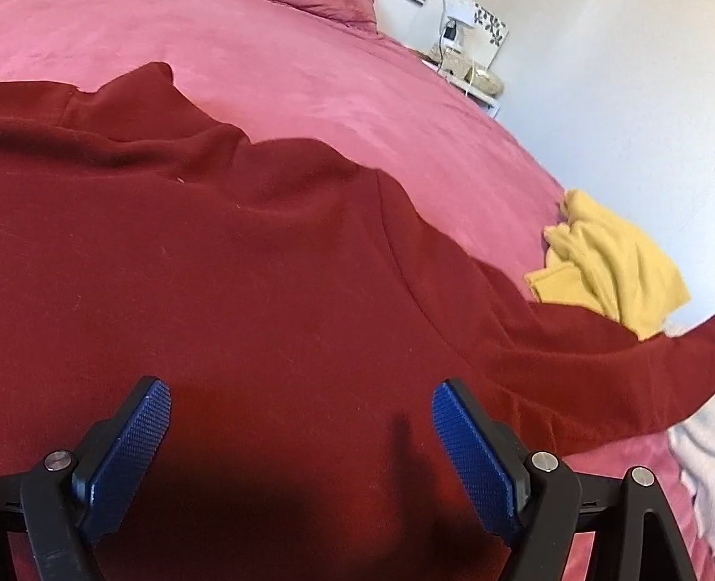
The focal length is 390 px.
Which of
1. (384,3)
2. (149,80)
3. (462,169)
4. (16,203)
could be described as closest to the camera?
(16,203)

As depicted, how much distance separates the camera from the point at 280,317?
0.151m

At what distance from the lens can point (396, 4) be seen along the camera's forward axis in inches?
54.71

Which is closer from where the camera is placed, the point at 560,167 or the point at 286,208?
the point at 286,208

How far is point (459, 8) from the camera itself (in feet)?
4.808

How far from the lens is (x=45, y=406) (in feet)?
0.277

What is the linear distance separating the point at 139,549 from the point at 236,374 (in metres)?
0.069

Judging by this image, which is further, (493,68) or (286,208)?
(493,68)

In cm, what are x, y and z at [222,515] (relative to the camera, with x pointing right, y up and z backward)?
(-3.8, -6.9, -9.8)

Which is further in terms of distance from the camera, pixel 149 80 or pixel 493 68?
pixel 493 68

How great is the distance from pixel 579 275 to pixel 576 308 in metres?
0.057

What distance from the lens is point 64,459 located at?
5.7 centimetres

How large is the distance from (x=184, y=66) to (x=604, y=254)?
43.2 cm

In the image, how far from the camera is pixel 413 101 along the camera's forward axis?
0.541 metres

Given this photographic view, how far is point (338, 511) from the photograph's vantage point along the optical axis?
117mm

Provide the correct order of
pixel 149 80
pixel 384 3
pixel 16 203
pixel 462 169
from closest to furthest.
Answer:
pixel 16 203 → pixel 149 80 → pixel 462 169 → pixel 384 3

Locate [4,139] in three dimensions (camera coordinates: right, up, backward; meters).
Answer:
(-0.159, 0.070, -0.111)

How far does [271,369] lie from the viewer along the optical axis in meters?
0.136

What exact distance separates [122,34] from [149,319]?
373 millimetres

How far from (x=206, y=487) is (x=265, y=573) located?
0.034 m

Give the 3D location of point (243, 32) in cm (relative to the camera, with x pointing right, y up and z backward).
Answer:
(-15.3, 37.7, -45.6)

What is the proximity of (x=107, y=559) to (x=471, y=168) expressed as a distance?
0.463 meters

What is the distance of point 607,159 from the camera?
1278 mm
